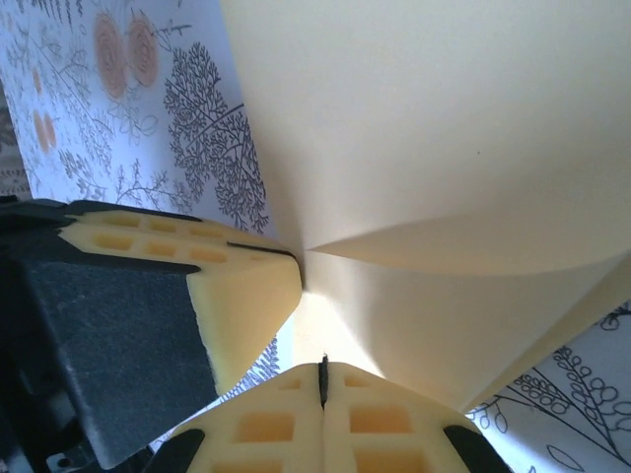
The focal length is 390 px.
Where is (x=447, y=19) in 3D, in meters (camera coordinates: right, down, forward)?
(0.024, -0.041, 0.072)

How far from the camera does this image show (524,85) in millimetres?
66

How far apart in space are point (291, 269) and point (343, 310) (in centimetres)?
2.0

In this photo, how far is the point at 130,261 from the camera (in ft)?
0.284

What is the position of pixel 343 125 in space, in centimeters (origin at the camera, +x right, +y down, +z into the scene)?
(0.6, -2.8, 9.6)

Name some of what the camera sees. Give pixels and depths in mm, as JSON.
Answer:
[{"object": "paper", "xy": [424, 129], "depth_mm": 81}]

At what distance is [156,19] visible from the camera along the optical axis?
0.149 metres

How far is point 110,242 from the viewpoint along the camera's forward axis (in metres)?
0.097

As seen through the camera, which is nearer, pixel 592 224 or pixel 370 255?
pixel 592 224

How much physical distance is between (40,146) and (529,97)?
430 mm

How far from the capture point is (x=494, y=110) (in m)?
0.070

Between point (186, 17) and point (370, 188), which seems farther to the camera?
point (186, 17)

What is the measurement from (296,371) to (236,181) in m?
0.077

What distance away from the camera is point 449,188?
81 mm

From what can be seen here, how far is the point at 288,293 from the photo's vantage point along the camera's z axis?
0.116m

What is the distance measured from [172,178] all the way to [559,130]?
0.154 metres

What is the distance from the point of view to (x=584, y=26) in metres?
0.058

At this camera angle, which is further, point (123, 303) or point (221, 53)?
point (221, 53)
